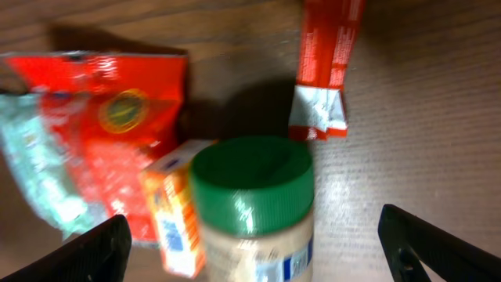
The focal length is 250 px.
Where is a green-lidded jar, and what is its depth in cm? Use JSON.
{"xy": [253, 179], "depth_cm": 11.6}
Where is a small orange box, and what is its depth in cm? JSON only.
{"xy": [164, 176], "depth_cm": 13.4}
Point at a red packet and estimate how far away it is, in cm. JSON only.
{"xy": [333, 16], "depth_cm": 12.0}
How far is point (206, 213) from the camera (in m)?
0.12
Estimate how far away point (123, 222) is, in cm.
9.3
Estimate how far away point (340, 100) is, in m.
0.13
